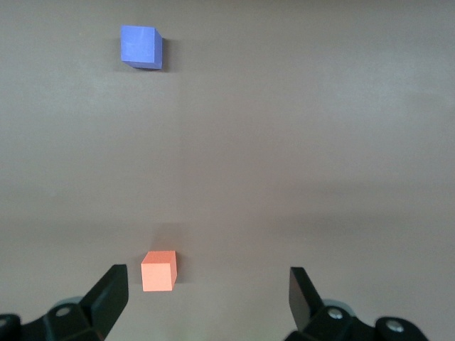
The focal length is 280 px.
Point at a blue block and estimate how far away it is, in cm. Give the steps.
Pixel: (141, 42)
Opposite edges: (121, 47), (161, 47)
Span in the image = 161 − 121 = 40 px
True span ≈ 7.2 cm
Distance from the camera = focal length × true span ÷ span in the image = 280 × 7.2 ÷ 40 = 50.4 cm
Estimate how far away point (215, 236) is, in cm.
61.6
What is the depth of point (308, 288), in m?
0.122
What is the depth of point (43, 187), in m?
0.587
